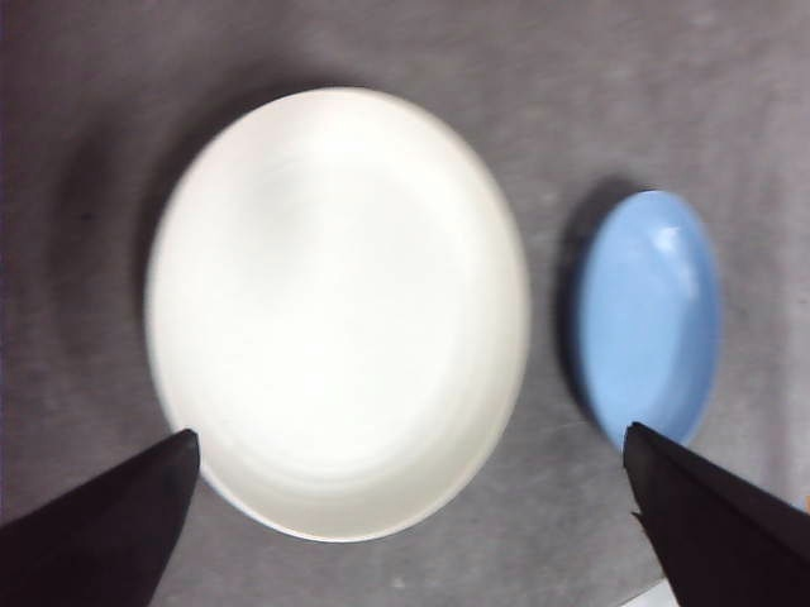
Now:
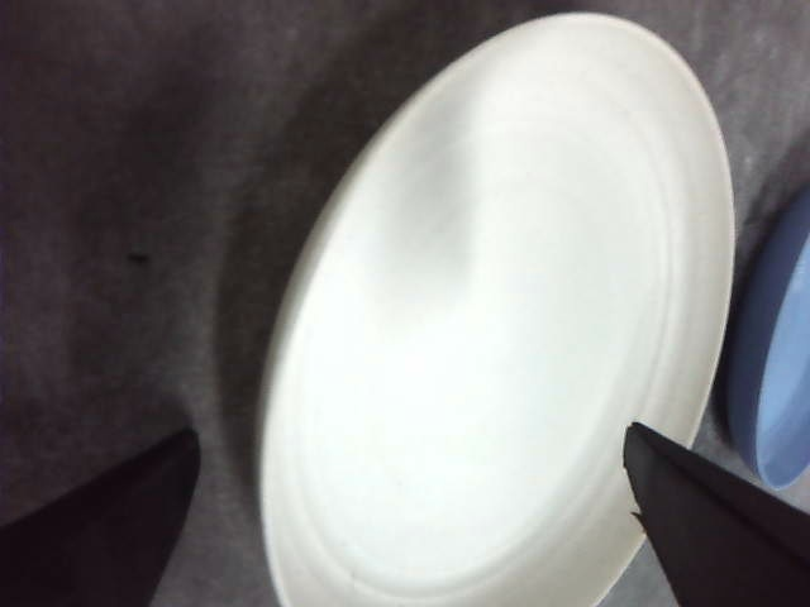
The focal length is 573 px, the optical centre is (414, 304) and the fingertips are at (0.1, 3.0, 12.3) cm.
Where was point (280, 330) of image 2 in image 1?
[153, 249]
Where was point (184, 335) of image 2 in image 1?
[112, 261]
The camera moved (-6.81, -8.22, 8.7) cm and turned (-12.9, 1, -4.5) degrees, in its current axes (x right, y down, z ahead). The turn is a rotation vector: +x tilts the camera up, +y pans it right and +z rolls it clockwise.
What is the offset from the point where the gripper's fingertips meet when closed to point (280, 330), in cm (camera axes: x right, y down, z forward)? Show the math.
In image 1: (153, 249)
Lens distortion: small
Without the rotation = (153, 249) rotated by (12.9, -1, 4.5) degrees = (137, 90)
Shift in y = 90 - 330 = -240 px
Pixels from centre = 90 - 304 = -214 px
Depth = (focal length × move down - pixels from centre × move ahead) / shift = (573 × (-8.22) - (-214) × 8.7) / (-240) = (-4710.06 - (-1861.8)) / (-240) = -2848.26 / (-240) = 11.9 cm
Right of the camera = (x - centre x) × depth / focal length = (280 - 414) × 11.9 / 573 = -2.8 cm
Down from the camera = (y - centre y) × depth / focal length = (330 - 304) × 11.9 / 573 = 0.5 cm
From the fingertips = (right, down, depth) - fingertips = (-2.8, 0.5, 11.9) - (0.1, 3.0, 12.3) = (-2.9, -2.5, -0.4) cm
Between the fingers? no
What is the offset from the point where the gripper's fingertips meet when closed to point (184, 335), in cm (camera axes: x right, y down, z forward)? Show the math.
In image 1: (112, 261)
Lens distortion: small
Without the rotation = (112, 261) rotated by (12.9, -1, 4.5) degrees = (94, 100)
Shift in y = 100 - 335 = -235 px
Pixels from centre = 100 - 304 = -204 px
Depth = (focal length × move down - pixels from centre × move ahead) / shift = (573 × (-8.22) - (-204) × 8.7) / (-235) = (-4710.06 - (-1774.8)) / (-235) = -2935.26 / (-235) = 12.5 cm
Right of the camera = (x - centre x) × depth / focal length = (184 - 414) × 12.5 / 573 = -5.0 cm
Down from the camera = (y - centre y) × depth / focal length = (335 - 304) × 12.5 / 573 = 0.7 cm
From the fingertips = (right, down, depth) - fingertips = (-5.0, 0.7, 12.5) - (0.1, 3.0, 12.3) = (-5.1, -2.3, 0.2) cm
Between the fingers? no
